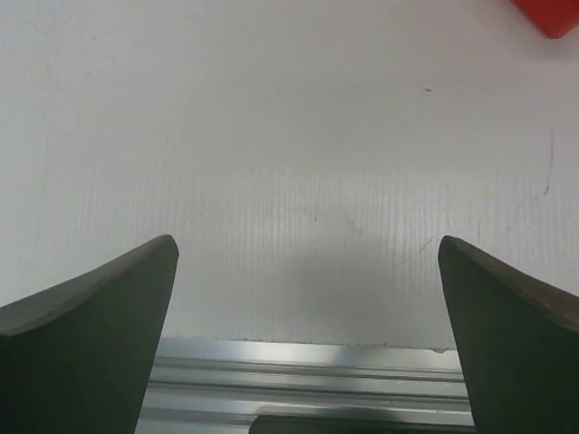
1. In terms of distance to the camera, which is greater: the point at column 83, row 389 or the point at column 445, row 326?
point at column 445, row 326
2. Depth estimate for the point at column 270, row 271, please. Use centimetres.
32.8
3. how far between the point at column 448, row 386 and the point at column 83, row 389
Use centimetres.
27.6
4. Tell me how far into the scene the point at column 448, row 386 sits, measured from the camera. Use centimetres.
31.3
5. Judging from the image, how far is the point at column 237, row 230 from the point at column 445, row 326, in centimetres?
15.9
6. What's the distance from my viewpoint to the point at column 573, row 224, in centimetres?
30.8
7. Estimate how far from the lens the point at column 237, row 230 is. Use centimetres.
33.2
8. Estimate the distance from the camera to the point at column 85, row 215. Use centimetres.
34.5
